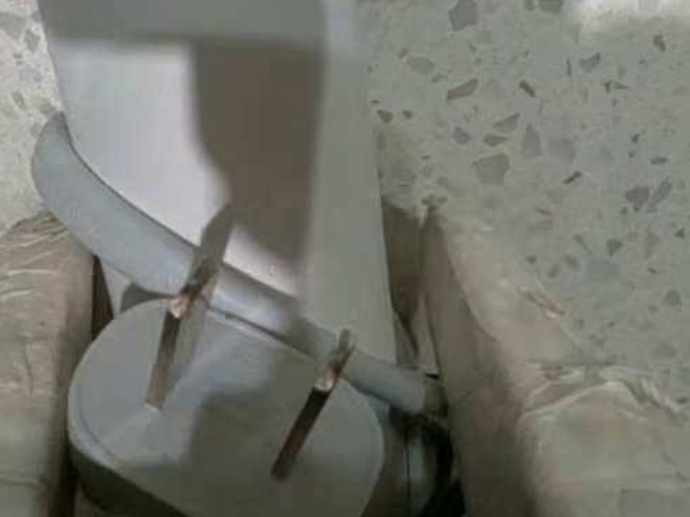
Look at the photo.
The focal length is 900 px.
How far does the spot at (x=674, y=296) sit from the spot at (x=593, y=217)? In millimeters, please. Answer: about 21mm
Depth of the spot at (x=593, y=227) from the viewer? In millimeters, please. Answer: about 164mm
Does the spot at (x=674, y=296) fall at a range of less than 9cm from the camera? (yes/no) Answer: no
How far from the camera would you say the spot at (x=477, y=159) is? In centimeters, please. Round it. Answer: about 16cm
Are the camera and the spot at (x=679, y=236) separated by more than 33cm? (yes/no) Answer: no
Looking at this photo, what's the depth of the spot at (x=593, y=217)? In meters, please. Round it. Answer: about 0.16m
